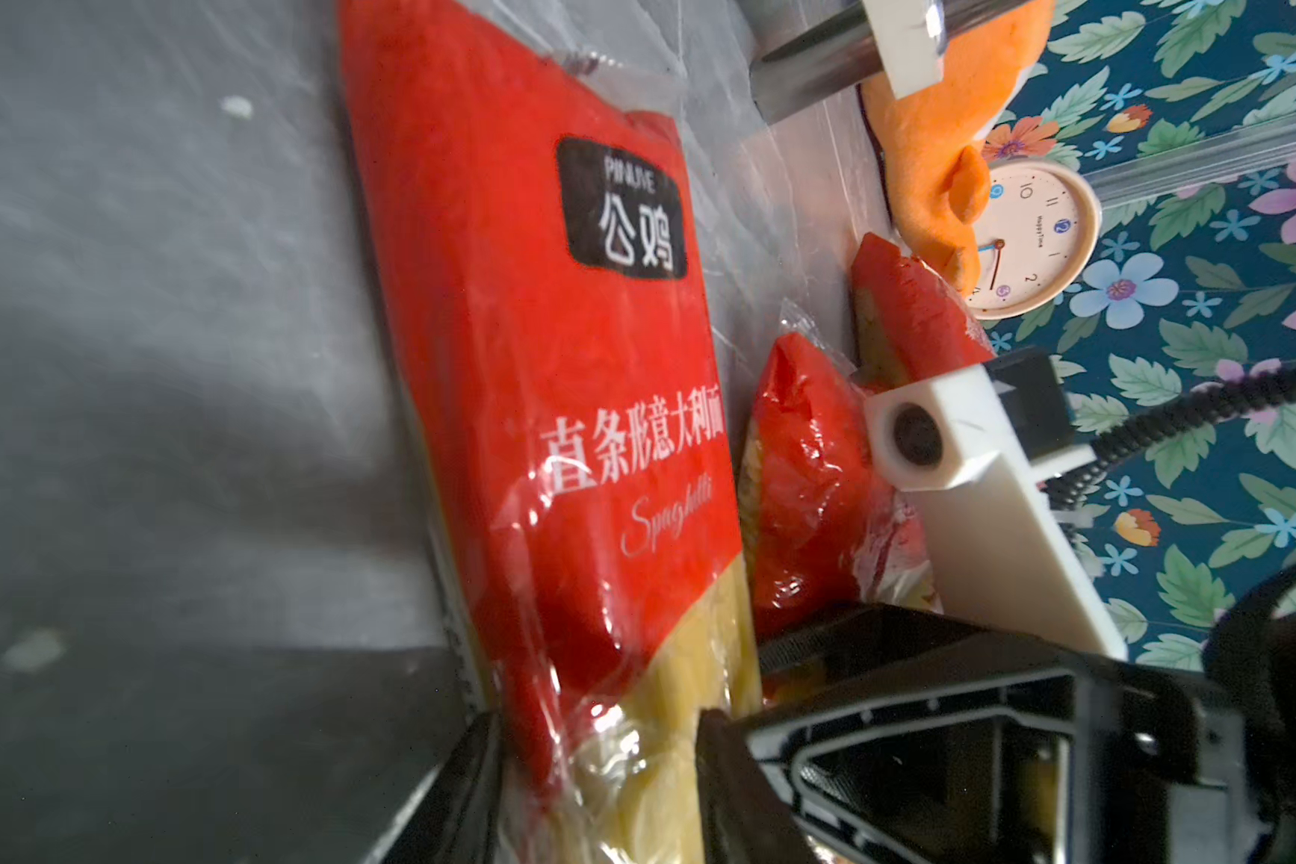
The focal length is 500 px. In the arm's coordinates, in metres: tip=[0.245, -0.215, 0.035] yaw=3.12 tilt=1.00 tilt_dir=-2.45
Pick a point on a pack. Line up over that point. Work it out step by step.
Pack: pixel (598, 465)
Going straight down, the gripper lands at: (600, 743)
Offset right in the picture ≈ -0.006 m
Offset up in the picture ≈ 0.049 m
Picture right, in the arm's axes = (cos(yaw), sin(yaw)) = (cos(3.12), sin(3.12)) = (-1.000, 0.022)
Picture up, in the arm's axes = (-sin(yaw), cos(yaw)) = (-0.022, -1.000)
Move = offset right · picture right + offset up · picture up = -0.006 · (-1.000, 0.022) + 0.049 · (-0.022, -1.000) = (0.005, -0.049) m
Goal = tip + move = (0.245, -0.215) + (0.005, -0.049) = (0.250, -0.264) m
Distance to move = √(0.005² + (-0.049)²) = 0.049 m
Lined up before the move (within 0.02 m)? 0.049 ≥ 0.02, so no
